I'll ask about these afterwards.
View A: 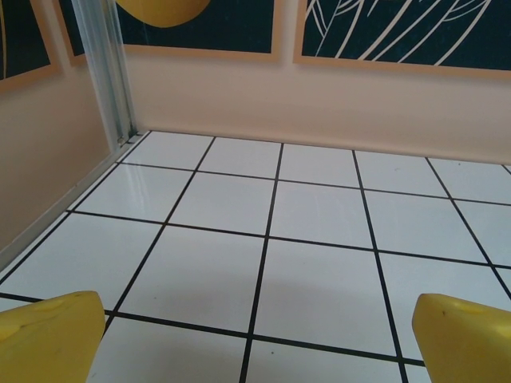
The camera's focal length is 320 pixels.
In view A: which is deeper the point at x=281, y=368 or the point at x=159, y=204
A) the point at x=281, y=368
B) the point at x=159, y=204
B) the point at x=159, y=204
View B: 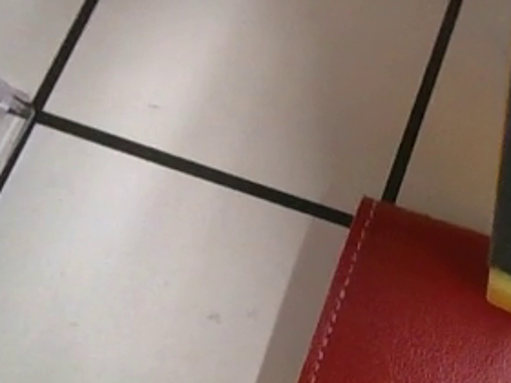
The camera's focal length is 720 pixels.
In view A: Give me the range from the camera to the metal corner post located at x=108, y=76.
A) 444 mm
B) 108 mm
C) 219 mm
A) 444 mm
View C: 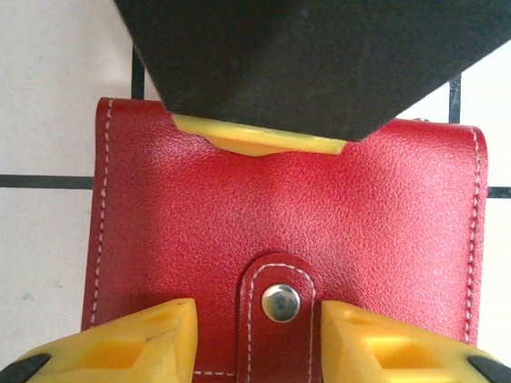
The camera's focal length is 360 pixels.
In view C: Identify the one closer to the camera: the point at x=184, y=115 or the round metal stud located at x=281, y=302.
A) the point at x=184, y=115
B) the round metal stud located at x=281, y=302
A) the point at x=184, y=115
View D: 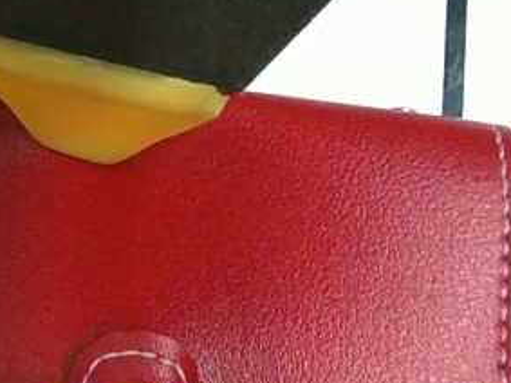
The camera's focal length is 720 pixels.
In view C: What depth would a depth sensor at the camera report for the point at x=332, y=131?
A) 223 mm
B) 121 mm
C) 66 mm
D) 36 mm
C) 66 mm
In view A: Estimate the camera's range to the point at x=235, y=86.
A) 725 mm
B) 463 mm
B) 463 mm
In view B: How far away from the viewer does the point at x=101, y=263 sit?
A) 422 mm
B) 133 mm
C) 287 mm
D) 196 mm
D) 196 mm
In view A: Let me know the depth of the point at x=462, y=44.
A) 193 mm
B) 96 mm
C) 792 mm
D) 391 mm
D) 391 mm
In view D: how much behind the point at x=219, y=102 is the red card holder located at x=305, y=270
28 mm
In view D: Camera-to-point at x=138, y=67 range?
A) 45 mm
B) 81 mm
B) 81 mm
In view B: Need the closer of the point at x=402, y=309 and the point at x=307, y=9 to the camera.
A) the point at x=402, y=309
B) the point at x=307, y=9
A) the point at x=402, y=309
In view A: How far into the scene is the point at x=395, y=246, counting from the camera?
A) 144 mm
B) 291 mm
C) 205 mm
B) 291 mm
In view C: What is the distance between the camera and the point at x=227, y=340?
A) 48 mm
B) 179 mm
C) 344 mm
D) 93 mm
D) 93 mm
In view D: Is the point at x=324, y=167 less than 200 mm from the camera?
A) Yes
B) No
A) Yes
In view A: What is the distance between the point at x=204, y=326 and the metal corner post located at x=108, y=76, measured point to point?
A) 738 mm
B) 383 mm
B) 383 mm
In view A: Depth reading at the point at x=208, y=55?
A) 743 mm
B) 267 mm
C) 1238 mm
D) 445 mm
D) 445 mm
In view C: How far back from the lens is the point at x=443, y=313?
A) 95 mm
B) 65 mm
A) 95 mm
